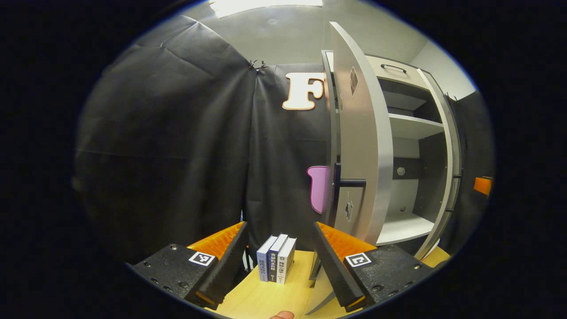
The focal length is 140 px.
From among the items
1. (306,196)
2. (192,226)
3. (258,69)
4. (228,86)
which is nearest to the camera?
(192,226)

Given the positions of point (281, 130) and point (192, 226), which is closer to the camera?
point (192, 226)

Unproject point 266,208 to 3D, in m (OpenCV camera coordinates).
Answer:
(-0.090, 0.280, 0.698)

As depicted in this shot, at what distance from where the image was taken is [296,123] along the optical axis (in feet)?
2.261

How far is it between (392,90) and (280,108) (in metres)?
0.567

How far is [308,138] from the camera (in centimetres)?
67.2

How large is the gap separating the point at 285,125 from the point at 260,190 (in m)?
0.399

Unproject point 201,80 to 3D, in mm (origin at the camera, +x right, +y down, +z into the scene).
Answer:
(-297, -333, 369)

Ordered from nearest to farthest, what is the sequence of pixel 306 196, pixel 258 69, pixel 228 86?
pixel 228 86, pixel 306 196, pixel 258 69

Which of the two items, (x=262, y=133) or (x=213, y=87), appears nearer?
(x=213, y=87)

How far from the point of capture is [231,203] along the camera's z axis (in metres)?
0.548

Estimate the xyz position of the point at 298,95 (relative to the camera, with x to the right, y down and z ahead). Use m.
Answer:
(0.082, -0.398, 0.678)

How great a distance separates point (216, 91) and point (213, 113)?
11.7 cm

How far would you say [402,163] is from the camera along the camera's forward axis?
0.492m

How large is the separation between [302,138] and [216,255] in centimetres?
65.9

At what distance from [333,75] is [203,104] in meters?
0.451

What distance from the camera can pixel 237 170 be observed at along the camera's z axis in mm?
593

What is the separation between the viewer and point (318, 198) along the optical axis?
652 millimetres

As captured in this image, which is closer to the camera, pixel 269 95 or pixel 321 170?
pixel 321 170

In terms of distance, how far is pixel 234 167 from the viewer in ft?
1.882

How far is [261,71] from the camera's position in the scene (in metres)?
0.766

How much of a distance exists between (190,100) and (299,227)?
2.646ft

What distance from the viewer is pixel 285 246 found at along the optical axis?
45.9cm
